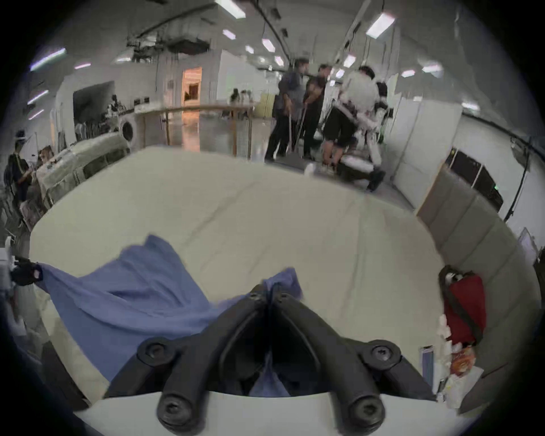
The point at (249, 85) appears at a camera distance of 211.2 in.
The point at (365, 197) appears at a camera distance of 30.0 in.
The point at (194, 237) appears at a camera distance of 15.3 in.
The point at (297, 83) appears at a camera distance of 59.6 in.
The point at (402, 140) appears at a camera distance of 84.8 in.
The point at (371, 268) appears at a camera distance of 15.5 in.
